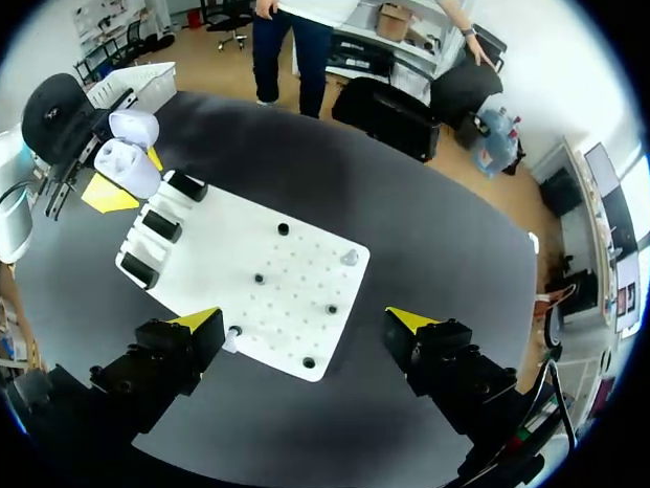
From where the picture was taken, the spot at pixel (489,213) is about 31.5 cm away.
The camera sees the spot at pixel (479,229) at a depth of 29.8 cm.
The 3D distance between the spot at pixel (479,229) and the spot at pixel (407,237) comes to 15.0 cm.
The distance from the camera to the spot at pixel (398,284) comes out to 25.1 cm.
